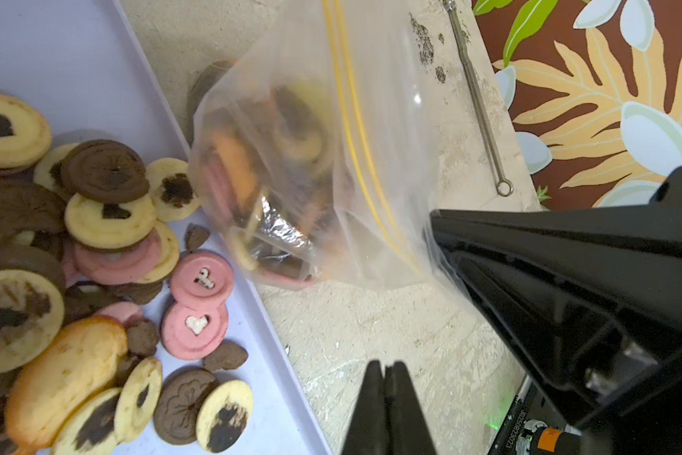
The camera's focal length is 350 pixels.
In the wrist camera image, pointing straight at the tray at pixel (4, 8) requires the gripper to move up.
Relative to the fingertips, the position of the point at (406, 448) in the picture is lower.
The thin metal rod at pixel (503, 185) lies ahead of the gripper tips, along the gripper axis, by 333 mm.
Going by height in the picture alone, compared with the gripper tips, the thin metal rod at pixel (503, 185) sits higher.
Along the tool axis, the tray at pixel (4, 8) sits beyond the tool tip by 110 mm.
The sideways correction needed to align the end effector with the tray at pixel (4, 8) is 170 mm to the left.
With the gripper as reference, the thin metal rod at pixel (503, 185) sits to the right.
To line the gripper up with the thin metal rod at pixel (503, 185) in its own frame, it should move 150 mm to the right and 112 mm down.
